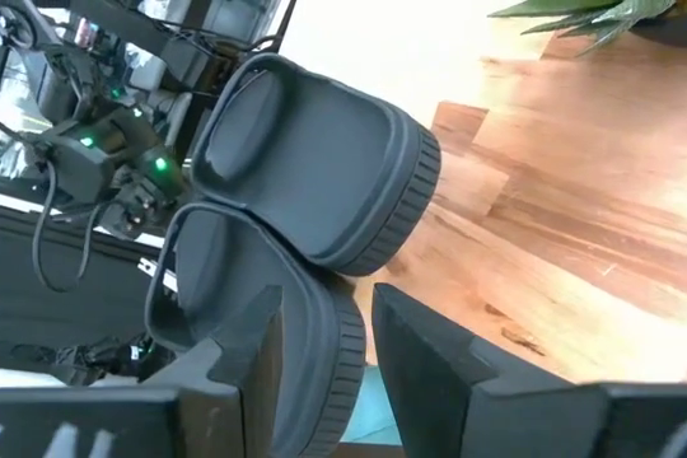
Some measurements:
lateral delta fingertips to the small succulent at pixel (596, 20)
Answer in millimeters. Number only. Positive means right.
134
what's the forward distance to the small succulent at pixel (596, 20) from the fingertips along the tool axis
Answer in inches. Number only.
4.9
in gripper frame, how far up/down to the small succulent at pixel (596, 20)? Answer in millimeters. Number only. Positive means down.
-81
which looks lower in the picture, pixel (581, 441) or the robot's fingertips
pixel (581, 441)
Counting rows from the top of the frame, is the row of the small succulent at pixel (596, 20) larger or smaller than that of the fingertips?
smaller
